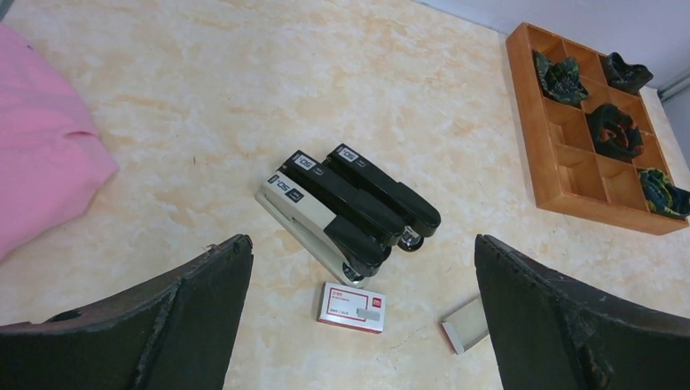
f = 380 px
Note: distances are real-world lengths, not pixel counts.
distance from pixel (451, 315) to pixel (511, 161)	10.6in
pixel (460, 20) depth value	26.7in
distance from camera to pixel (511, 161)	22.4in
